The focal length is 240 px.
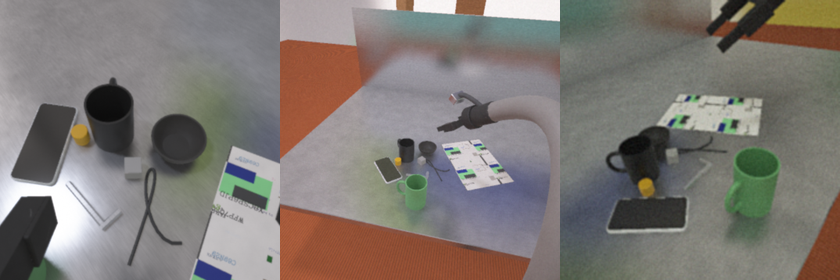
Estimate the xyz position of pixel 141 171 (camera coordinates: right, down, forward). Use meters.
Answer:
(0.001, 0.045, 0.344)

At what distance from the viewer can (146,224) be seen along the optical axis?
33.3 centimetres

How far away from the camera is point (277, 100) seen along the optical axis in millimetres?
442

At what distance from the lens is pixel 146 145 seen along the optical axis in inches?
15.47

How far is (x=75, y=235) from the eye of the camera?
324mm

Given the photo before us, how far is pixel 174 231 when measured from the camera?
0.329 m

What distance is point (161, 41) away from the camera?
1.675ft

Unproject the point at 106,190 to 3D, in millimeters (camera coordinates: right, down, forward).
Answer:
(-52, 76, 355)

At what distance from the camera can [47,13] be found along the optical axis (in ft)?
1.799

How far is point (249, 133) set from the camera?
0.407m

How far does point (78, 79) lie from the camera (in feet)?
1.498
